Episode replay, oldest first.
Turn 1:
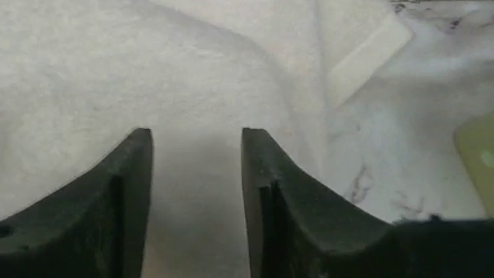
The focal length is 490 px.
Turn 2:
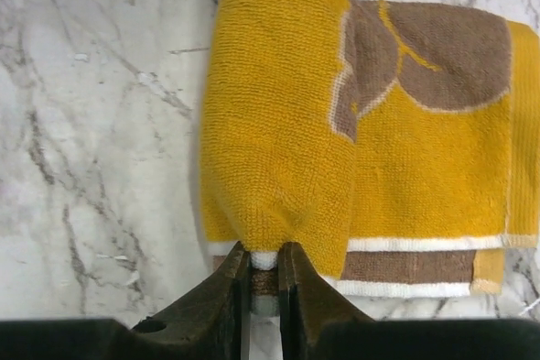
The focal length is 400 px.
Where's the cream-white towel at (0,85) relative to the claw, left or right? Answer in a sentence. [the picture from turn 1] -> That's left.
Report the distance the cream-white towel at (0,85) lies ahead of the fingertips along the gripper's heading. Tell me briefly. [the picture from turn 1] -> Around 2.8 cm forward.
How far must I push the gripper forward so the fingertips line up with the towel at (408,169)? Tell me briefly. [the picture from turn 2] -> Around 4.1 cm to go.
